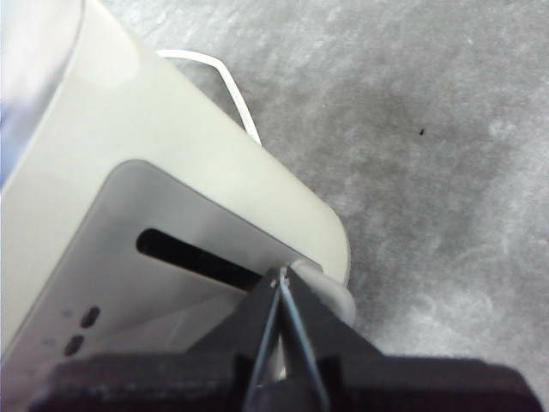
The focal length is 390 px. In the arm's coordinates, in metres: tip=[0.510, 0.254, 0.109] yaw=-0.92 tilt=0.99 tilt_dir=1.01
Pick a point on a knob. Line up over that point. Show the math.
Knob: pixel (333, 296)
Where the gripper would land: (362, 343)
Gap right in the image ≈ 0.005 m (measured in the arm's xy plane; from this camera angle, the point appears left of the landing spot)
Gap up in the image ≈ 0.007 m
Image right, in the arm's axes = (cos(yaw), sin(yaw)) = (cos(-0.92), sin(-0.92)) = (0.606, -0.796)
Image up, in the arm's axes = (-sin(yaw), cos(yaw)) = (0.796, 0.606)
Move = gap right × image right + gap up × image up = 0.005 × (0.606, -0.796) + 0.007 × (0.796, 0.606) = (0.009, 0.000) m
Target = tip + move = (0.510, 0.254) + (0.009, 0.000) = (0.519, 0.254) m
Distance to move = √(0.009² + 0.000²) = 0.009 m
Lined up already (within 0.02 m)? 0.009 < 0.02, so yes
